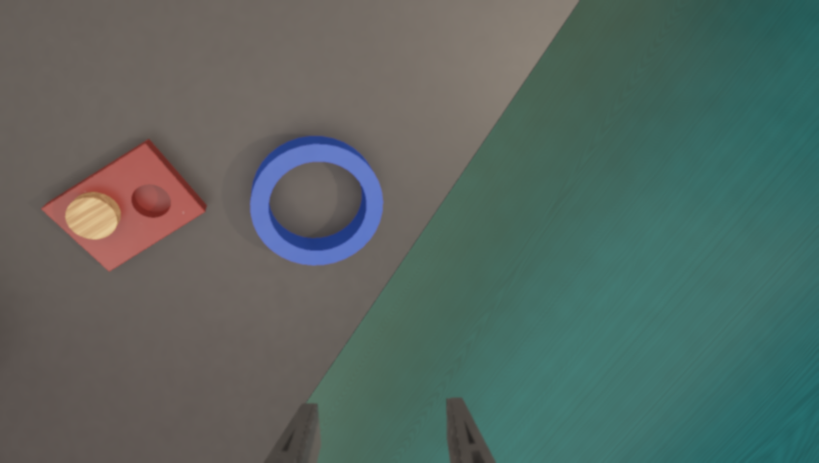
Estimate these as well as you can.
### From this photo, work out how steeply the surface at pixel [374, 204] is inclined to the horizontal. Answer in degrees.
0°

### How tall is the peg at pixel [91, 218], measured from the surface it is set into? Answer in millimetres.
11 mm

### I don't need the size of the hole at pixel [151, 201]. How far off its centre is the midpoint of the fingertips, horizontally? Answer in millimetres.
123 mm

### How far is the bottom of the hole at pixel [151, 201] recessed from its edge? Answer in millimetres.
11 mm

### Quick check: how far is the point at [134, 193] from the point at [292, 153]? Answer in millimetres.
123 mm

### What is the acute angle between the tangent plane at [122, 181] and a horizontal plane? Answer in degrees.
0°

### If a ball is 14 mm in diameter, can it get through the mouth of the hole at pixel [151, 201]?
Yes

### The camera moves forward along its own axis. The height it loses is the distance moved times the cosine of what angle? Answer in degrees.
29°

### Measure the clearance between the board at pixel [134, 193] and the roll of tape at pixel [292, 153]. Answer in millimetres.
34 mm

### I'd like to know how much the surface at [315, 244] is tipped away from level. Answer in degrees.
90°

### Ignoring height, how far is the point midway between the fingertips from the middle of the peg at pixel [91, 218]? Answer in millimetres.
161 mm

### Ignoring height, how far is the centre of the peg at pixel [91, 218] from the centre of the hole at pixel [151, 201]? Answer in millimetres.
38 mm

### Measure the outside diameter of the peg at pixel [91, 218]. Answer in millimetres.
32 mm

